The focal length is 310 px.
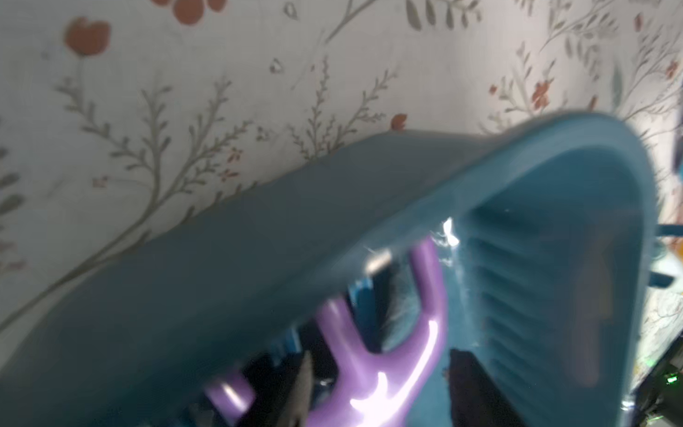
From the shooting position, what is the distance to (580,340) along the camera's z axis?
0.10 m

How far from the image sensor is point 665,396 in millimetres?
380

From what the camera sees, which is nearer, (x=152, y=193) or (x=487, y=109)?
(x=152, y=193)

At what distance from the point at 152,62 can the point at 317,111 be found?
0.134 ft

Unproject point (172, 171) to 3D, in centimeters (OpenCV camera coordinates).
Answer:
(-4.2, -1.0, 8.4)

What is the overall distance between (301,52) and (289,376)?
8.2 centimetres

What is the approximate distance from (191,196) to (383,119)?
0.06m

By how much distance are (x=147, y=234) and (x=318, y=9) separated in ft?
0.24

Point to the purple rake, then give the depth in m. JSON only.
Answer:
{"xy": [377, 400], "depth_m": 0.119}

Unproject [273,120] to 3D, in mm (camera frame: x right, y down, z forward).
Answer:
(-19, -25, 89)

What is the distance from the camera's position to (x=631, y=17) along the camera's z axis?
14.3 centimetres

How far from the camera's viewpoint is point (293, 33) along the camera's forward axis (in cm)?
8.4

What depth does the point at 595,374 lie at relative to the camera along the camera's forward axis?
4.05 inches

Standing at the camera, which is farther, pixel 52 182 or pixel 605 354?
pixel 605 354

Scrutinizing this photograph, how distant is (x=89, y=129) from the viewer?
75 mm

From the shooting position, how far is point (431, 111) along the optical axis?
110mm

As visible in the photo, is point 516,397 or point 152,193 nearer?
point 152,193

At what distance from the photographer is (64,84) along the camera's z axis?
71 millimetres
